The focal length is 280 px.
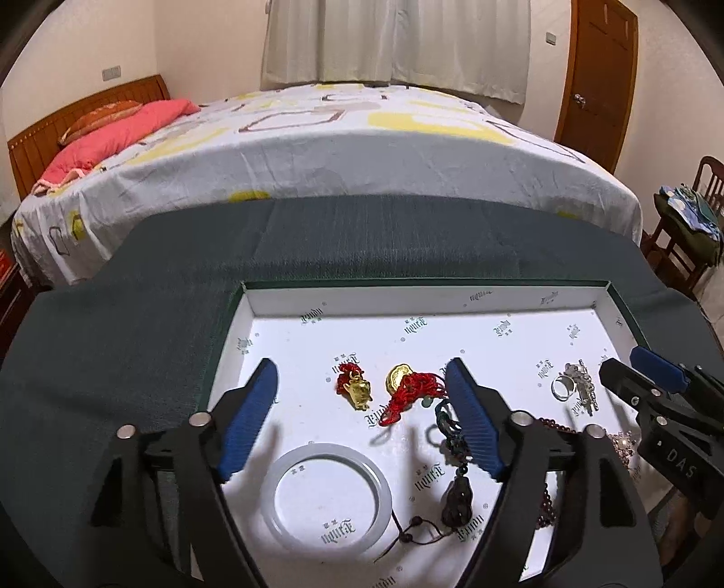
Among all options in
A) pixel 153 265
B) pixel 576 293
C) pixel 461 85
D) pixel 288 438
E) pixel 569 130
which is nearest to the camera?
pixel 288 438

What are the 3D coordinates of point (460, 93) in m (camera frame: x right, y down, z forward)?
(0.609, -1.233, 1.328)

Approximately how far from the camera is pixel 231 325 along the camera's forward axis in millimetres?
169

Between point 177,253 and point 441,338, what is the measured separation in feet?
1.01

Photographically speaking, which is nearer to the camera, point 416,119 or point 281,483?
point 281,483

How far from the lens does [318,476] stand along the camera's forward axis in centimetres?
12.9

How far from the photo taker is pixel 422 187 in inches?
15.74

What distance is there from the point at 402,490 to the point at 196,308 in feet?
0.70

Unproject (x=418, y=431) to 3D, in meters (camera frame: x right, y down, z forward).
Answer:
(0.033, 0.082, 0.148)

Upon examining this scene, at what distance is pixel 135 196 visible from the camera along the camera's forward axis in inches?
15.80

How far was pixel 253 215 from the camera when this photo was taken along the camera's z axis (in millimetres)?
358

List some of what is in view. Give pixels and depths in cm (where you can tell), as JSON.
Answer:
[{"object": "red knot", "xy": [407, 388], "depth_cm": 15.5}, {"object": "white bangle", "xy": [326, 488]}, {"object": "dark pendant", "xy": [457, 495], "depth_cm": 11.1}, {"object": "chair", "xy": [688, 235]}, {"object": "white printed tray", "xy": [407, 301], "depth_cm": 20.1}, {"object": "bed", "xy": [339, 149], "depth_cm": 38.0}]

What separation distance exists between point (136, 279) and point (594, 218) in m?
0.75

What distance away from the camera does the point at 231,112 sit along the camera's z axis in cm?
74.1

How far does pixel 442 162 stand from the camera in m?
0.38

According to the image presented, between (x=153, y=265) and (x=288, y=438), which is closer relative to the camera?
(x=288, y=438)

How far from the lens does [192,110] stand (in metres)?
1.04

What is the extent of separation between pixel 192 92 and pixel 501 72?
205.6cm
